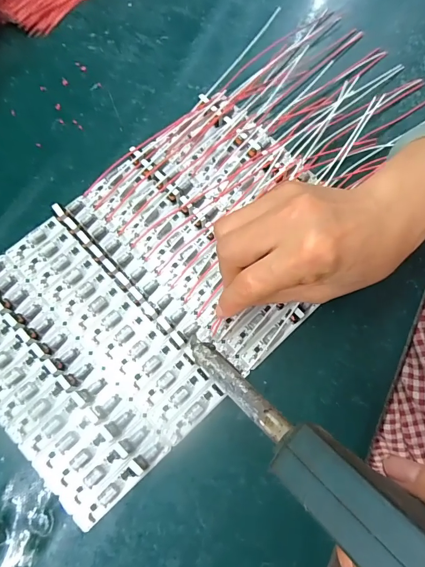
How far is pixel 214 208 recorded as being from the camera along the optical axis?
301 mm

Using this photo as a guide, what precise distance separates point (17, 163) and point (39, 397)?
0.188 metres

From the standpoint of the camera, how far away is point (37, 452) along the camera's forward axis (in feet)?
0.817

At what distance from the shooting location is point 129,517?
235mm

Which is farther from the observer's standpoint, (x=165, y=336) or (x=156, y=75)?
(x=156, y=75)

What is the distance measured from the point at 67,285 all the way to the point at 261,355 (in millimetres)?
154

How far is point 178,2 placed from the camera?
36.8 centimetres

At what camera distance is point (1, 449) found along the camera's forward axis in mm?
253

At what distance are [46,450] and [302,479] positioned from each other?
184 millimetres

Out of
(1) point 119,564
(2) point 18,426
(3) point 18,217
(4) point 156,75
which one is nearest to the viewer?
(1) point 119,564

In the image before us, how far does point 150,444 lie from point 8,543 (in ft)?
0.347

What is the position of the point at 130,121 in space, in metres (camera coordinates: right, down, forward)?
(-0.069, -0.135, 0.331)

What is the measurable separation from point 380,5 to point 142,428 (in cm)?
43.9

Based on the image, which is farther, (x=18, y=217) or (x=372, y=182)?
(x=18, y=217)

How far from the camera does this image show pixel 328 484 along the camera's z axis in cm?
13.8

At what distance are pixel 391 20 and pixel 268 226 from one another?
30.2cm

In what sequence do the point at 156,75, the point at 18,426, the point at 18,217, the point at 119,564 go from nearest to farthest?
the point at 119,564, the point at 18,426, the point at 18,217, the point at 156,75

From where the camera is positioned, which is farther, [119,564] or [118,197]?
[118,197]

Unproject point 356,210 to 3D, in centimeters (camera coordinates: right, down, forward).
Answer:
(8.4, -4.1, 21.4)

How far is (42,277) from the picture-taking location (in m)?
0.286

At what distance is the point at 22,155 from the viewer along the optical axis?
0.320 m

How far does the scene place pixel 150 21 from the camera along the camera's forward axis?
0.363m

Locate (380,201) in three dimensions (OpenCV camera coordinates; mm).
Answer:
(103, -48, 223)
